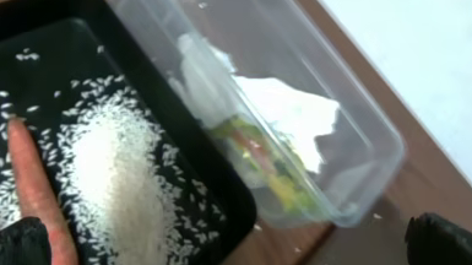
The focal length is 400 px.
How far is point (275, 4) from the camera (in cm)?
41.5
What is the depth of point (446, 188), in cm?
53.9
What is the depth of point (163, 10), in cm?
33.4
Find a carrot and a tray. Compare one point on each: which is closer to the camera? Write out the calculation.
Carrot: at (39, 205), depth ~ 27.8 cm
Tray: at (15, 53), depth ~ 34.6 cm
Comparison: 27.8 < 34.6
Closer to the camera: carrot
